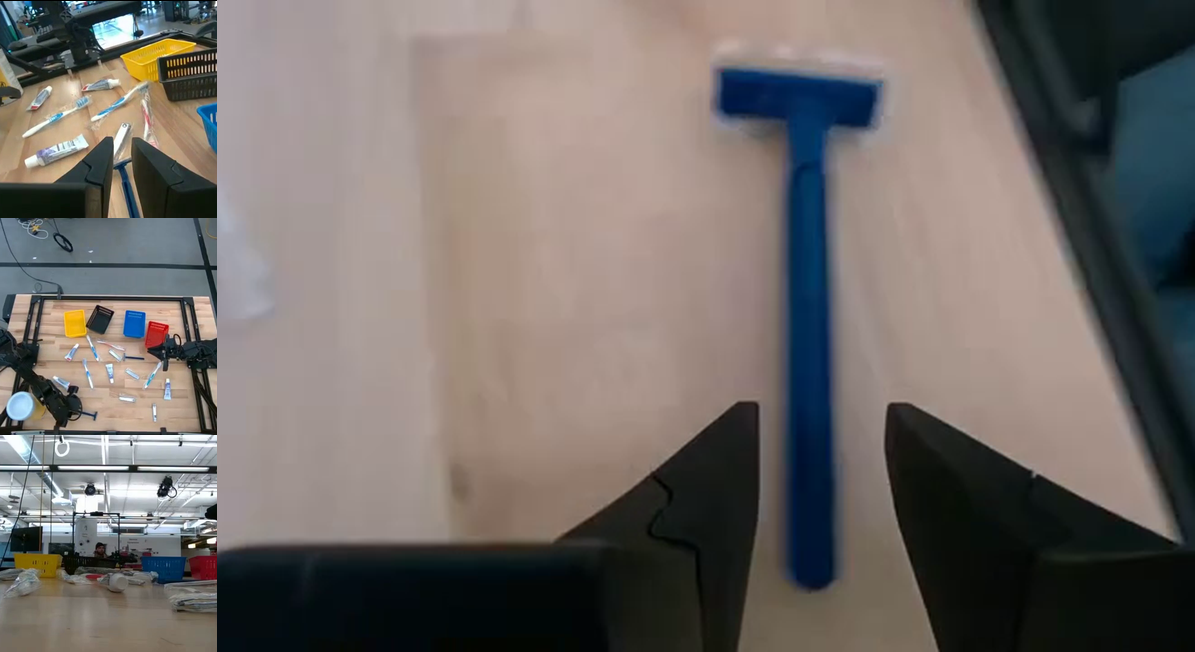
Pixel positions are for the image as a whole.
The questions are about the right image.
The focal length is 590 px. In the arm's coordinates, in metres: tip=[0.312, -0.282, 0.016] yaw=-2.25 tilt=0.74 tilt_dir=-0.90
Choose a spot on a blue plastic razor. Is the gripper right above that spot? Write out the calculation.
Blue plastic razor: pixel (805, 309)
Going straight down, the gripper lands at: (810, 445)
Offset right in the image ≈ -0.002 m
Offset up in the image ≈ 0.029 m
Image right, in the arm's axes = (cos(yaw), sin(yaw)) = (cos(-2.25), sin(-2.25)) = (-0.628, -0.778)
Image up, in the arm's axes = (-sin(yaw), cos(yaw)) = (0.778, -0.628)
Move = offset right · image right + offset up · image up = -0.002 · (-0.628, -0.778) + 0.029 · (0.778, -0.628) = (0.024, -0.017) m
New position = tip + move = (0.312, -0.282) + (0.024, -0.017) = (0.336, -0.299) m
Distance to move = √(0.024² + (-0.017)²) = 0.029 m
Lined up (within 0.02 m)? 0.029 ≥ 0.02, so no
